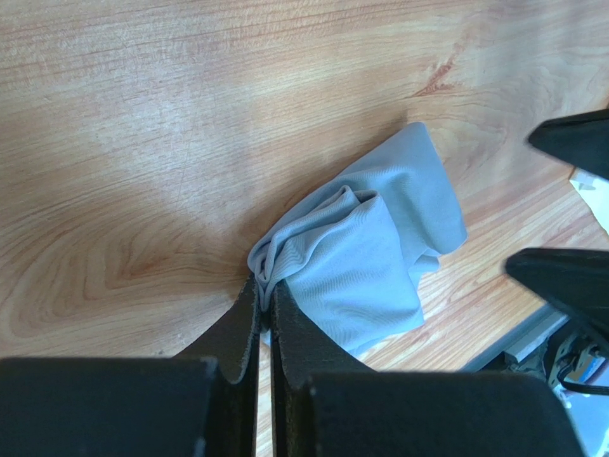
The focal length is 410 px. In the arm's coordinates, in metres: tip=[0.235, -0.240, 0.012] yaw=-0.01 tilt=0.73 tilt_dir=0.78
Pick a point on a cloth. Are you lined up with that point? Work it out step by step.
Cloth: pixel (372, 248)
Where the gripper would land if lowered straight down: (257, 277)
Offset right in the image ≈ 0.036 m
Offset up in the image ≈ 0.012 m
Image right, in the arm's axes = (cos(yaw), sin(yaw)) = (cos(-0.01), sin(-0.01)) = (1.000, -0.010)
Image up, in the arm's axes = (-sin(yaw), cos(yaw)) = (0.010, 1.000)
Move = offset right × image right + offset up × image up = 0.036 × (1.000, -0.010) + 0.012 × (0.010, 1.000) = (0.036, 0.012) m
New position = tip + move = (0.235, -0.240) + (0.036, 0.012) = (0.271, -0.228) m
Distance to move = √(0.036² + 0.012²) = 0.038 m
Lined up (within 0.02 m)? 0.038 ≥ 0.02, so no
